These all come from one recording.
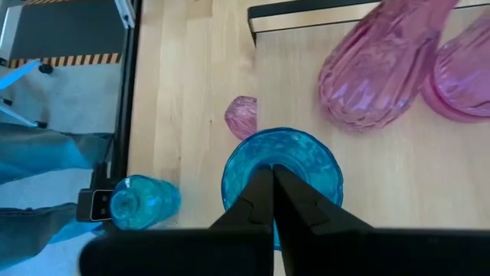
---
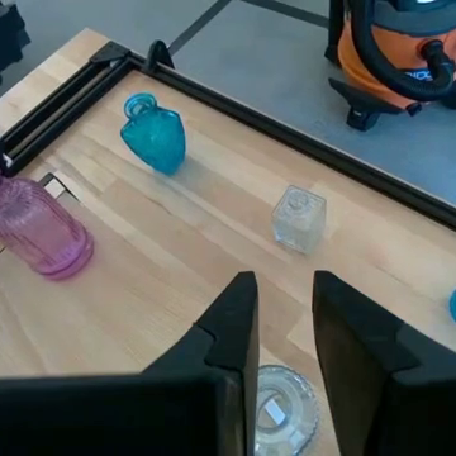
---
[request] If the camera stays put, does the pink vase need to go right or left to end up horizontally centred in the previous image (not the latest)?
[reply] left
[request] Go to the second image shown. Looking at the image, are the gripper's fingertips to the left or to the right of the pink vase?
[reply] right
